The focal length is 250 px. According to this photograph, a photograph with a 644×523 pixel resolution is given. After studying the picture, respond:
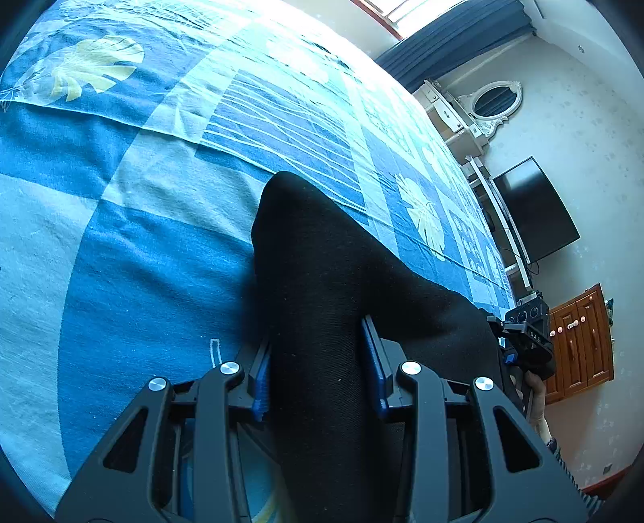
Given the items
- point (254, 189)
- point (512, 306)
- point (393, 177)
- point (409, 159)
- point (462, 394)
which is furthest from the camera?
point (512, 306)

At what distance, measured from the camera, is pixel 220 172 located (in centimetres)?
12.8

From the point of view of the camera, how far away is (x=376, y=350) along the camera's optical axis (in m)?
0.09

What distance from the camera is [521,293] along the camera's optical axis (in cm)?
142.2

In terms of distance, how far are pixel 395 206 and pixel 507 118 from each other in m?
2.87

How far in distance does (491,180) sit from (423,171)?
6.477ft

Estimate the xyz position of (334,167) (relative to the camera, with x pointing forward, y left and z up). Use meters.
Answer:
(0.211, -0.012, 0.082)

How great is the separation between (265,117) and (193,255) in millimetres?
142

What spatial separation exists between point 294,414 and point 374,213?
0.18 metres

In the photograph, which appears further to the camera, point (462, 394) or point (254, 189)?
point (254, 189)

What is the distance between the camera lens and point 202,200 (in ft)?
0.37

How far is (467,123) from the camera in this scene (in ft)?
6.77

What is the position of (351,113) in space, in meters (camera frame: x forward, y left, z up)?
(0.318, -0.044, 0.215)

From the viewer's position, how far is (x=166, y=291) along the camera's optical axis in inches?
3.38

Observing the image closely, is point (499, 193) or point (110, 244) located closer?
point (110, 244)

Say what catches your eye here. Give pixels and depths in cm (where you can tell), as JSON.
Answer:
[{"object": "black pants", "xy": [322, 274], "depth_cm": 9.4}, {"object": "wall TV", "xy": [535, 209]}, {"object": "wooden cabinet", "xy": [580, 342]}, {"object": "blue patterned bedsheet", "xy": [141, 262], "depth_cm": 8.3}]

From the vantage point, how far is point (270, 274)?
9.7 cm

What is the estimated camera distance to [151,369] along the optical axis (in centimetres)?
7.0
